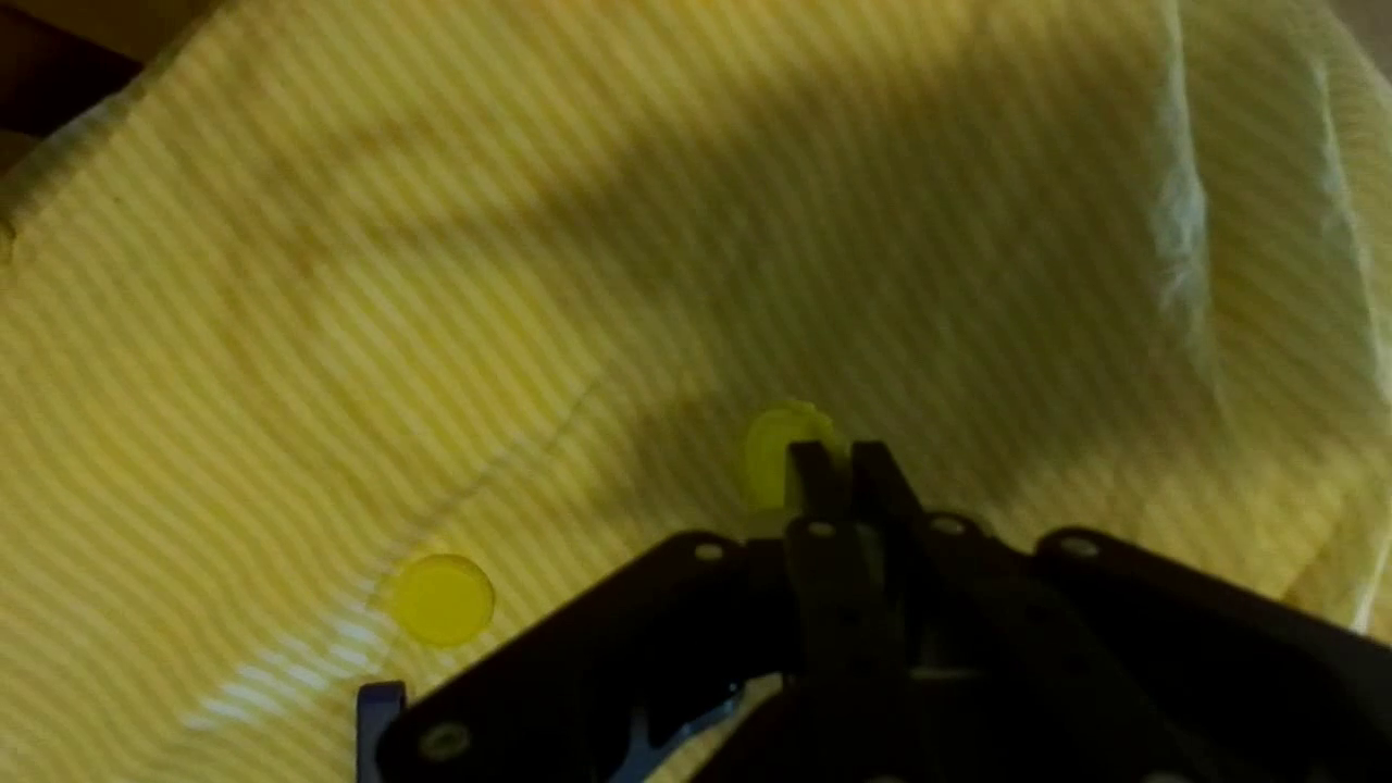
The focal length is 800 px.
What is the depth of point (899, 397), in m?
0.256
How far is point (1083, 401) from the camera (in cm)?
24.3
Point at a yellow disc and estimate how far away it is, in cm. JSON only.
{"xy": [442, 594], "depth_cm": 26.7}
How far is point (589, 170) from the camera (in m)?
0.238
